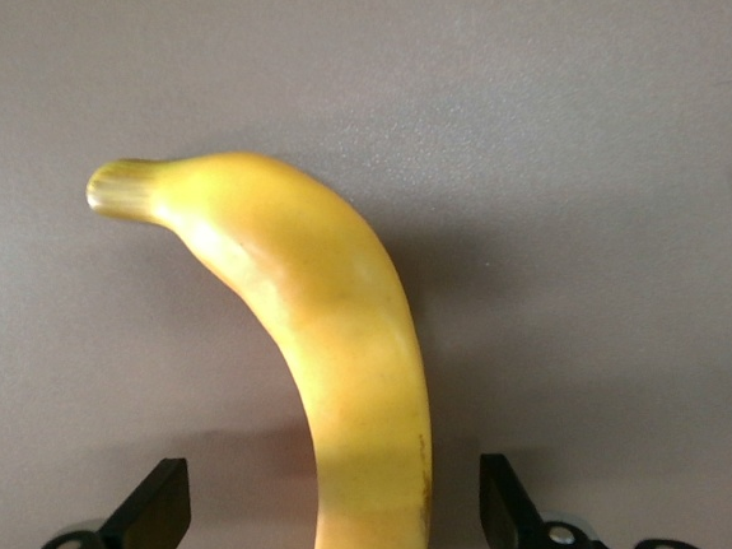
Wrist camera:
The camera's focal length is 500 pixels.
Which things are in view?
A banana, a grey surface, black gripper fingers

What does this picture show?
A curved yellow banana lies on a plain grey surface, with the black fingers of a gripper reaching in from the bottom edge.

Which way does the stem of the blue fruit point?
It points left, but the fruit is yellow.

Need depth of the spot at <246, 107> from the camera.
Measured from the camera, the spot at <246, 107> is 14.7 centimetres away.

